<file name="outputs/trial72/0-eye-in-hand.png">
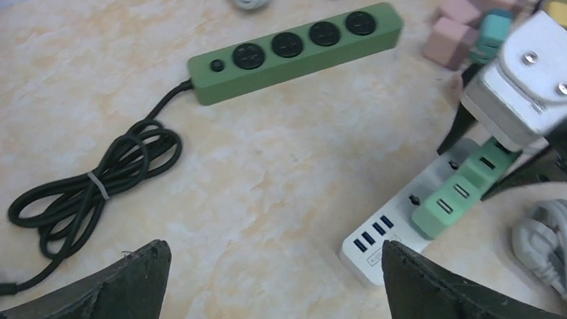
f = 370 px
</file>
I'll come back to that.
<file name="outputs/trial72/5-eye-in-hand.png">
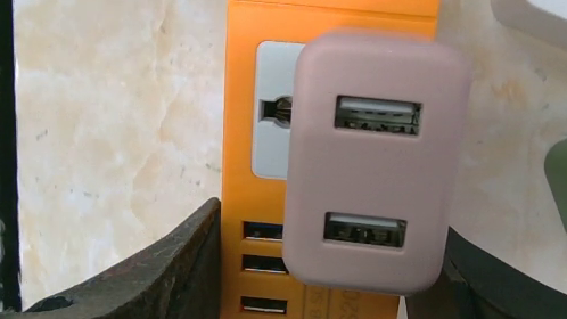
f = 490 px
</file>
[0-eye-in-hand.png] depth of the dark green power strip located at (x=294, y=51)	399mm.
